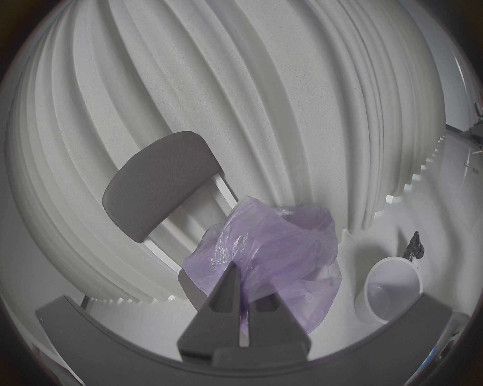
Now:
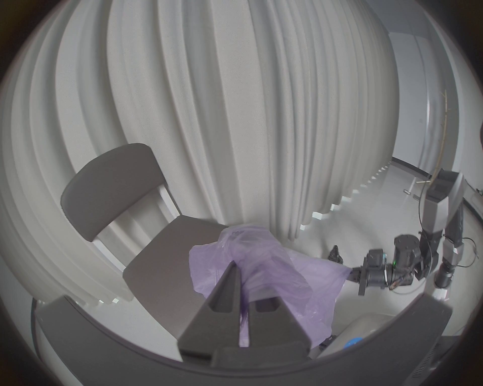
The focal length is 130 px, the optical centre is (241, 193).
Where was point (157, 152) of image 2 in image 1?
[208, 136]
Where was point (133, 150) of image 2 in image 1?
[180, 139]
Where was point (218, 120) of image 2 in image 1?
[274, 85]
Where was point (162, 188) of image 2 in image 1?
[218, 178]
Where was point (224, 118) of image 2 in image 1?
[279, 83]
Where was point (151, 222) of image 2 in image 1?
[209, 217]
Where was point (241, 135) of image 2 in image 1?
[303, 101]
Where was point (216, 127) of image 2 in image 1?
[274, 93]
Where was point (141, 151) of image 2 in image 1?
[189, 140]
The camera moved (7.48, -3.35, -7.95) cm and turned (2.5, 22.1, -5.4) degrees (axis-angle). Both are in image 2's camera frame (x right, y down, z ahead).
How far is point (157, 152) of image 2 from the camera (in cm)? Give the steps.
Same point in image 1: (208, 136)
Lens distortion: too large to triangulate
Depth by eye ≈ 41.3 cm
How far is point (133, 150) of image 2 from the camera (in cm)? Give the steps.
Same point in image 1: (180, 139)
Lens distortion: too large to triangulate
Depth by eye ≈ 38.4 cm
